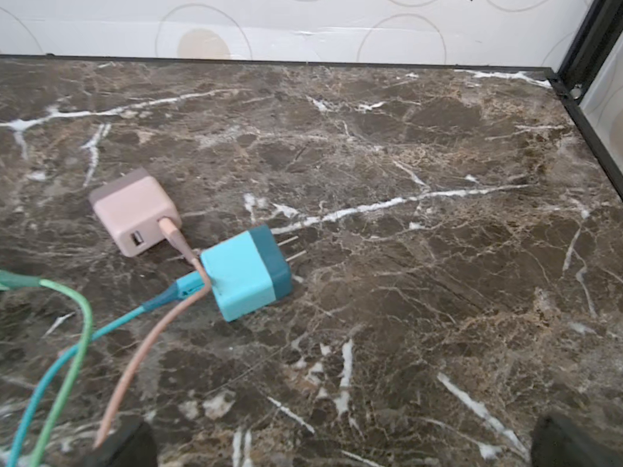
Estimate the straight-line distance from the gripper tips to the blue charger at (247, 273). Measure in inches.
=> 5.9
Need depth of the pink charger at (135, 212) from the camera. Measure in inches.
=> 10.0
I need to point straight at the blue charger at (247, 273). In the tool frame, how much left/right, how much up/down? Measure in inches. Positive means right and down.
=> (-2.2, 1.8)
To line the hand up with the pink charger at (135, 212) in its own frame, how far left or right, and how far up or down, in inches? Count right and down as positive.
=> (-5.2, 1.1)
